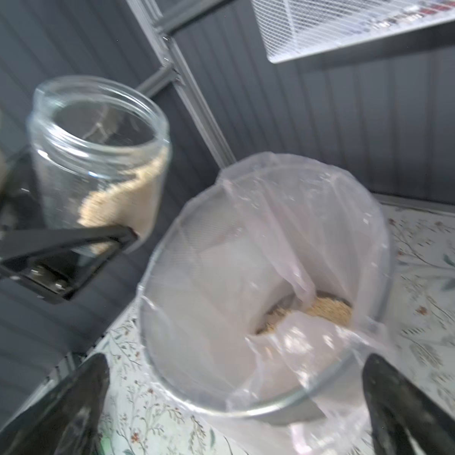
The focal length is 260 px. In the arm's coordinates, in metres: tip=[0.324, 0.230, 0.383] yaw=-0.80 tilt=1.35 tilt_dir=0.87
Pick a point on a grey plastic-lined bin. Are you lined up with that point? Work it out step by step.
Grey plastic-lined bin: pixel (278, 410)
Going straight down, the gripper lands: below the image
Gap right in the image: about -0.015 m
Gap up in the image: about 0.013 m
Image right, in the arm's axes = (cos(yaw), sin(yaw)) = (cos(-0.80), sin(-0.80)) = (0.697, -0.717)
Image up, in the arm's axes = (-sin(yaw), cos(yaw)) = (0.717, 0.697)
Move = gap right * image right + gap up * image up = -0.015 * (0.697, -0.717) + 0.013 * (0.717, 0.697) = (-0.001, 0.020) m
Goal = tip + move = (0.324, 0.230) + (-0.001, 0.020) = (0.323, 0.250) m
Length of the move = sqrt((-0.001)^2 + 0.020^2) = 0.02002 m
Lined up (within 0.02 m)? 0.02002 >= 0.02, so no
